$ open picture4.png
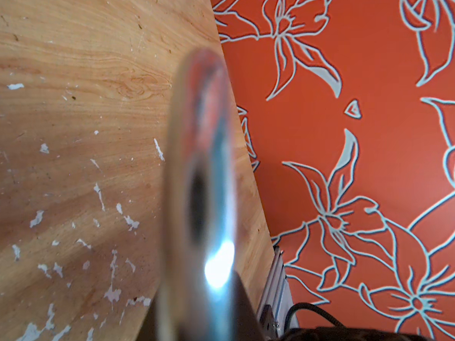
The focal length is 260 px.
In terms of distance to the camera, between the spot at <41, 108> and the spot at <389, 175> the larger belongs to the spot at <389, 175>.
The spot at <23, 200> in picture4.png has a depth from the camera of 151 millimetres.
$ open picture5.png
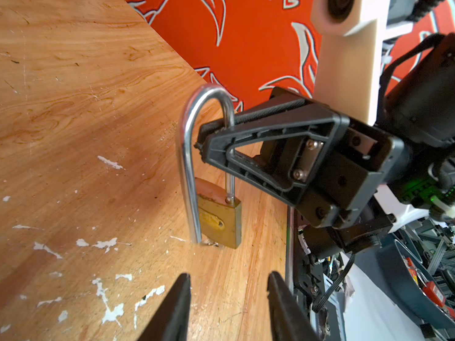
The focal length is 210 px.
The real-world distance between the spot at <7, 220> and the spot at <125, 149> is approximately 129 millimetres.
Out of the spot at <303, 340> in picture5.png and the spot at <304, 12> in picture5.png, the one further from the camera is the spot at <304, 12> in picture5.png.
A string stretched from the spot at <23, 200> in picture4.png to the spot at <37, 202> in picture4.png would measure 8 millimetres.
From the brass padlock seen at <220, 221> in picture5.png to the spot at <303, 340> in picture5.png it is 102 millimetres.
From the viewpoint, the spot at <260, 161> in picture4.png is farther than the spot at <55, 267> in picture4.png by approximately 567 millimetres.
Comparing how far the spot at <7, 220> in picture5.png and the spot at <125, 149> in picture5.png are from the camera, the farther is the spot at <125, 149> in picture5.png.
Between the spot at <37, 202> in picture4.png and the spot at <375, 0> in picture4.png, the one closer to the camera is the spot at <37, 202> in picture4.png.
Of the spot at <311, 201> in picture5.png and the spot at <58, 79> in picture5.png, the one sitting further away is the spot at <58, 79> in picture5.png.
